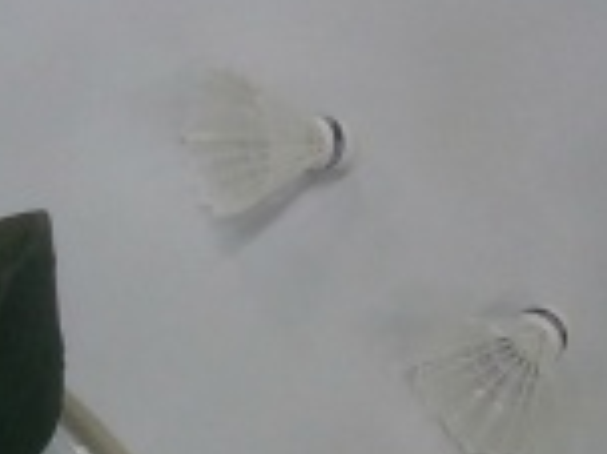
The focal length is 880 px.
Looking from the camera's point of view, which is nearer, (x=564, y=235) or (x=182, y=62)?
(x=182, y=62)

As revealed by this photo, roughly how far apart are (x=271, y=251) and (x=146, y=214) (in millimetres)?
59

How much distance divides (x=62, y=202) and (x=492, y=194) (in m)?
0.222

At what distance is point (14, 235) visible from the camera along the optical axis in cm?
9.3

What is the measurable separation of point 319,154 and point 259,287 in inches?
2.72

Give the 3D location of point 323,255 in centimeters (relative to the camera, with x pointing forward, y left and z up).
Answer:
(40.7, -0.9, -1.3)

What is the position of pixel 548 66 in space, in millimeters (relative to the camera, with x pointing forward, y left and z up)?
(525, -145, 96)

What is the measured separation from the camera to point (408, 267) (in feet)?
1.381

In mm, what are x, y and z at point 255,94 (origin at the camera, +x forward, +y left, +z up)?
(382, 22, 58)

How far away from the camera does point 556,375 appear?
1.389 feet

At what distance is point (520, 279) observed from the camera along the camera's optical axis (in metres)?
0.443

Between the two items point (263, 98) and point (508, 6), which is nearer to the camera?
point (263, 98)

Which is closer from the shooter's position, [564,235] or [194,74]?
[194,74]

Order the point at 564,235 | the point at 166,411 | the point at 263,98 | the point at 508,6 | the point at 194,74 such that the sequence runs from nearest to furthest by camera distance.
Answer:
the point at 166,411
the point at 263,98
the point at 194,74
the point at 564,235
the point at 508,6

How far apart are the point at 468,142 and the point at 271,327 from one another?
165 millimetres

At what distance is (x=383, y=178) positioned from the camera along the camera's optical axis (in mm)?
441

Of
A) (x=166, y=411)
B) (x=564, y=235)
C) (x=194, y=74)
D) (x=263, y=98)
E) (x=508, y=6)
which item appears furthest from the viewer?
(x=508, y=6)

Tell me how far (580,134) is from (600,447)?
18.4 centimetres

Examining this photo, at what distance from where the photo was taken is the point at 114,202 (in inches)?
14.95

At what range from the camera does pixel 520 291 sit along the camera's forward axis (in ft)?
1.441

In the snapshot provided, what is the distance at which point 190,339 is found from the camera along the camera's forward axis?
36.4cm

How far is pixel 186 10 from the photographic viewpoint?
1.459 feet

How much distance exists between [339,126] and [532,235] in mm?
123
